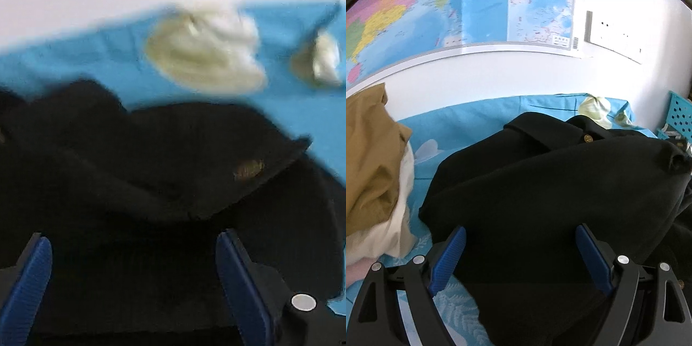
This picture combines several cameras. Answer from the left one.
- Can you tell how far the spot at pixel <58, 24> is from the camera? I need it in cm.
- 33.5 centimeters
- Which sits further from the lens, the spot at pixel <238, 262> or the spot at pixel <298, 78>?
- the spot at pixel <298, 78>
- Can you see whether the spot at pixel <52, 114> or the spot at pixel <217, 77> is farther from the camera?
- the spot at pixel <217, 77>
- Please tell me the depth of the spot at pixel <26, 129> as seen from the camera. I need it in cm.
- 23.5 centimeters
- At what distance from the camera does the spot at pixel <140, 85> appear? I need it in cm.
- 35.1 centimeters
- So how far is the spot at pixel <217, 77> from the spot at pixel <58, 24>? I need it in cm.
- 18.4 centimeters
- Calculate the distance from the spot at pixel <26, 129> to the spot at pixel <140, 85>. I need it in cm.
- 15.1 centimeters
